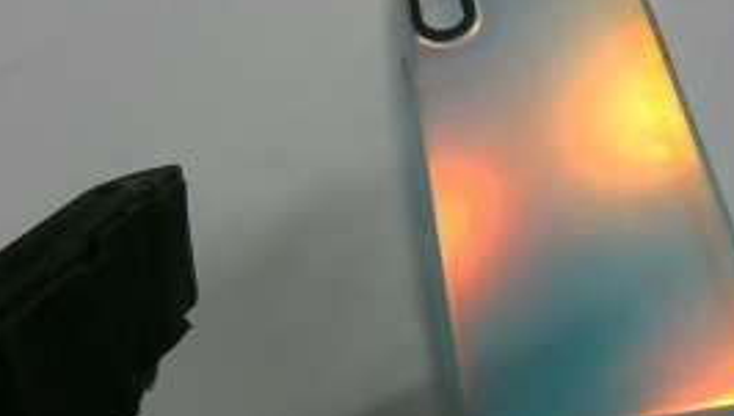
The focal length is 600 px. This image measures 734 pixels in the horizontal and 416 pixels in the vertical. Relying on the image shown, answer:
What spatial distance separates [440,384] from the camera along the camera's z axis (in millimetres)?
148

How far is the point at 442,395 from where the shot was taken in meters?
0.147

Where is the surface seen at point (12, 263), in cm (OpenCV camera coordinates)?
(-3.7, 0.6, 6.8)

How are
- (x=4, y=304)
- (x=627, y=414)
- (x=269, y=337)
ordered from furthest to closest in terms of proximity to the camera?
(x=269, y=337)
(x=627, y=414)
(x=4, y=304)

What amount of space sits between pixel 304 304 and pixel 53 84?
0.115 metres

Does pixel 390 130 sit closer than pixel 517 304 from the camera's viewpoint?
No

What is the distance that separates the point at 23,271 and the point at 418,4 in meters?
0.145

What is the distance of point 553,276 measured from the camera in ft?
0.492

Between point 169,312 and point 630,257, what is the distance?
114 mm

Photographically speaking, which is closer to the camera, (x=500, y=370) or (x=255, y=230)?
(x=500, y=370)

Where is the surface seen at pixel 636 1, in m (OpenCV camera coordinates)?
(0.083, -0.064, 0.173)

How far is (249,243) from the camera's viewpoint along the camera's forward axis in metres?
0.170

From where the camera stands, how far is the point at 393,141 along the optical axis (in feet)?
0.577

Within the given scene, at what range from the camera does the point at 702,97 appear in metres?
0.165

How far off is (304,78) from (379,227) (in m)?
0.056

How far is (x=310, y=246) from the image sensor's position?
167mm

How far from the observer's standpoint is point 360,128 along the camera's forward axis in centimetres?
17.9

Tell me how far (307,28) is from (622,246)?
0.390 ft

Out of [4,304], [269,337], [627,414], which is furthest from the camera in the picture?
[269,337]

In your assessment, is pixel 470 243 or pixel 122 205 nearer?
pixel 122 205

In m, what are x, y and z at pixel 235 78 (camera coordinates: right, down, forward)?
(-0.041, -0.041, 0.193)

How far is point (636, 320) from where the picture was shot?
14.3 centimetres

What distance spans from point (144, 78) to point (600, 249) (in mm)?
149
